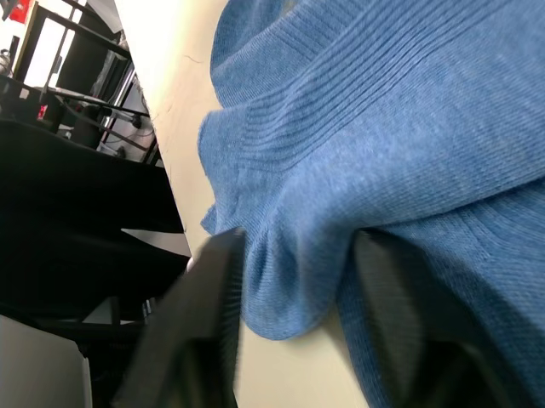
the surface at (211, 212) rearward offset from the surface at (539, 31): 3 inches.
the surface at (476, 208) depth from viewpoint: 3 inches.
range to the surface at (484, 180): 3 inches.
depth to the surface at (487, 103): 3 inches.
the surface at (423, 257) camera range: 3 inches.
